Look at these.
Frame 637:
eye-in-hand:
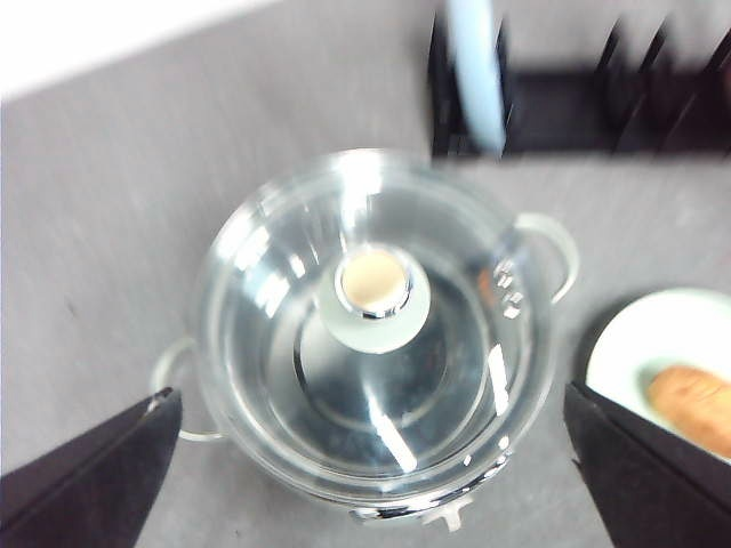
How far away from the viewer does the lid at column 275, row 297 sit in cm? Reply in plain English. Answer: It's roughly 40.0 cm from the lens.
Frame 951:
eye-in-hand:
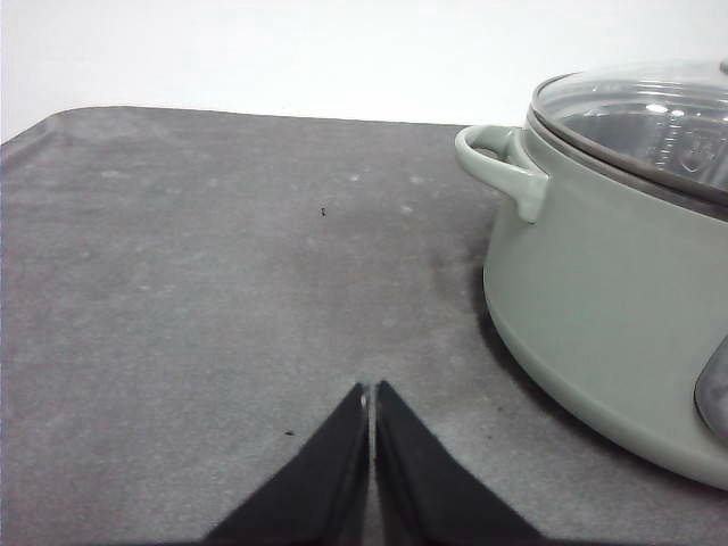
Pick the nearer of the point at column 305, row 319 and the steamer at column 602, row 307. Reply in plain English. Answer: The steamer at column 602, row 307 sits closer.
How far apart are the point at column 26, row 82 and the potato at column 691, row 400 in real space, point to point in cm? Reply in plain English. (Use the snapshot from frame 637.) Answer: It comes to 76.4 cm.
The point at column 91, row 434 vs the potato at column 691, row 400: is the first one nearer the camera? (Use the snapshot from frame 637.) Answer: yes
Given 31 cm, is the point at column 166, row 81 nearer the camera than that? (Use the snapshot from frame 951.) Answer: no
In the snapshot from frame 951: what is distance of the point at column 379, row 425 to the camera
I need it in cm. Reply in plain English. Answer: 9.7 cm.
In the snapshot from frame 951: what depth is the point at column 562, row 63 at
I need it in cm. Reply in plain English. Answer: 69.8 cm.
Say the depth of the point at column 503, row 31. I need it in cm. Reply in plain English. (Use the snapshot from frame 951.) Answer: 67.1 cm or so.
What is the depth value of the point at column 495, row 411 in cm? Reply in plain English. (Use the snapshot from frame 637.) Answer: Its depth is about 34.7 cm.
